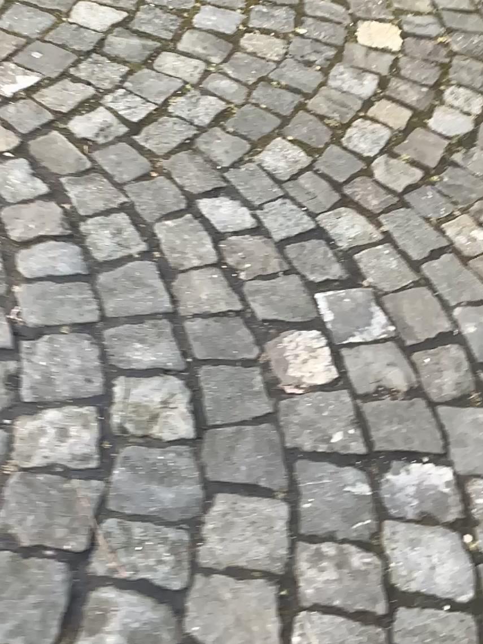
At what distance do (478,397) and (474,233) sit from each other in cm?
35

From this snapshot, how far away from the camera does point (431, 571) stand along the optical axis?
106 cm

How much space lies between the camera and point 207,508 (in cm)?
108

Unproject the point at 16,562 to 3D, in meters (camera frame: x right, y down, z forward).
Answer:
(-0.24, 0.26, 0.99)

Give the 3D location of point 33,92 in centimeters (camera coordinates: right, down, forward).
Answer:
(-36, -39, 153)

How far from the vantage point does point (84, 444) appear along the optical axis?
111 centimetres

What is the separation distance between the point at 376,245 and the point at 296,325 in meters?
0.24

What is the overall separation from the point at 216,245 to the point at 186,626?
589mm

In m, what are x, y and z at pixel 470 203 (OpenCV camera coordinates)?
(0.40, -0.21, 1.55)

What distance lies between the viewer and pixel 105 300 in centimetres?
126

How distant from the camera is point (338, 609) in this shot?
3.33ft

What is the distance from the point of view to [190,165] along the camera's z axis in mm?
1490

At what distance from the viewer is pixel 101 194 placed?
1.40 metres

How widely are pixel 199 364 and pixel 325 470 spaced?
0.22 meters

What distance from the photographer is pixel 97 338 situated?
3.98 ft

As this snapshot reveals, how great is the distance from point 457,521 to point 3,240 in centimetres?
73

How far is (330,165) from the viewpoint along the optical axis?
5.11 feet
